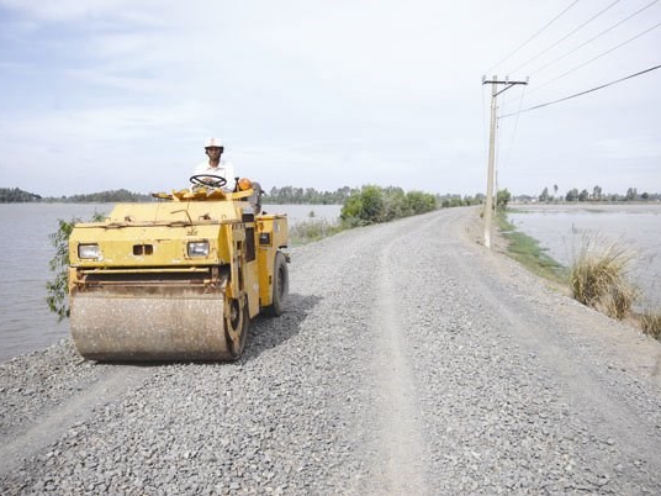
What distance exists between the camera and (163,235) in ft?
18.8

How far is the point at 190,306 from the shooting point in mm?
5760

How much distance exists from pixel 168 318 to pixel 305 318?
304 centimetres

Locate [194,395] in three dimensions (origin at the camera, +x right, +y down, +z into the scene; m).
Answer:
(-1.33, 1.44, 5.24)

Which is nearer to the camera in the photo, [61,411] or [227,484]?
[227,484]

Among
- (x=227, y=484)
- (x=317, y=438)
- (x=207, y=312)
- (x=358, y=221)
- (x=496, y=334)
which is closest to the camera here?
(x=227, y=484)

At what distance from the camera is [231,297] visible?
591 centimetres

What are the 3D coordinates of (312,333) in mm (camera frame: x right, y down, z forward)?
(-253, 1215, 7605)

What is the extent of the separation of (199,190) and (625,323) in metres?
9.14

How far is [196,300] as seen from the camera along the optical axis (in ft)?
19.0

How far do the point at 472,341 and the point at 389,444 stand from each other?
3307 mm

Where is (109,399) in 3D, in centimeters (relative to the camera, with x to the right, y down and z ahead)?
(-214, 146, 522)

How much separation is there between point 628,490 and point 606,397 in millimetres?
1953

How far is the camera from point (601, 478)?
4.05m

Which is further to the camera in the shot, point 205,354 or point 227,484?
point 205,354

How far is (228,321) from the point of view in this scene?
229 inches

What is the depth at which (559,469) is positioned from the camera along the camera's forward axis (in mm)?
4163

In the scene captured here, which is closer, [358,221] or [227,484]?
[227,484]

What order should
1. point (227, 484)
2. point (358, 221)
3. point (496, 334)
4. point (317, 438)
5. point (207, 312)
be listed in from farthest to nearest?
point (358, 221) > point (496, 334) > point (207, 312) > point (317, 438) > point (227, 484)

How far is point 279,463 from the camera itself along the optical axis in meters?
4.15

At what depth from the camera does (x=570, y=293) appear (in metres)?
13.0

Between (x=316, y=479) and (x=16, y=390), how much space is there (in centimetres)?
354

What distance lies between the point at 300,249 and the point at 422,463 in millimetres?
16049
